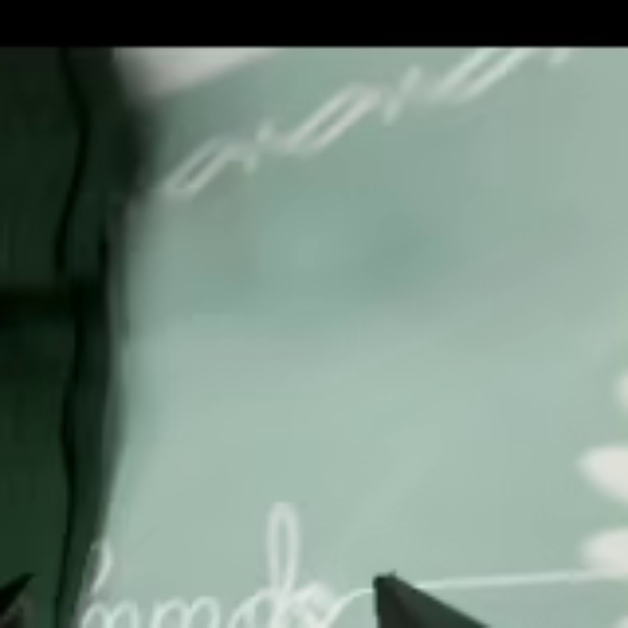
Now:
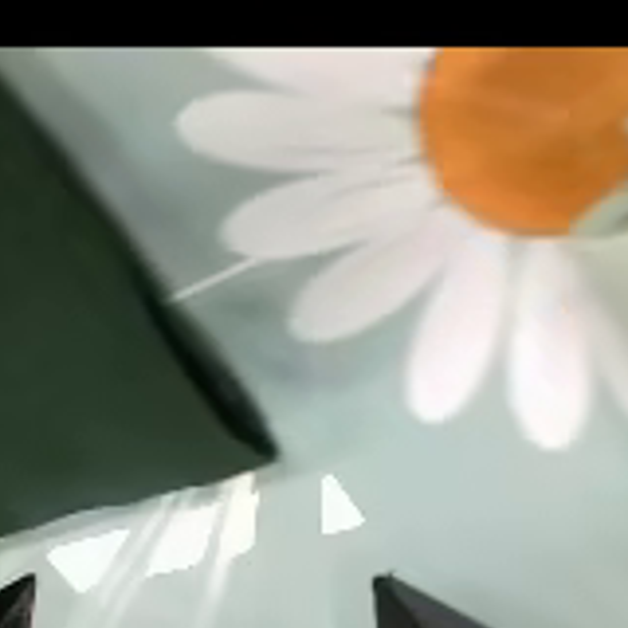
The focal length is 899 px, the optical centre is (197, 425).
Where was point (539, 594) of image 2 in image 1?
out of view
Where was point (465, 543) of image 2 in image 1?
out of view
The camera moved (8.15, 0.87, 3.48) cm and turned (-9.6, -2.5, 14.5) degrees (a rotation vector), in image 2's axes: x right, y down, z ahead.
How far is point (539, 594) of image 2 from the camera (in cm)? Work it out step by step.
Match in image 1: out of view, so can't triangulate
Estimated depth ≈ 21.8 cm
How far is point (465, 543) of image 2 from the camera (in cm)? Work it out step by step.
Match in image 1: out of view, so can't triangulate
Estimated depth ≈ 21.6 cm
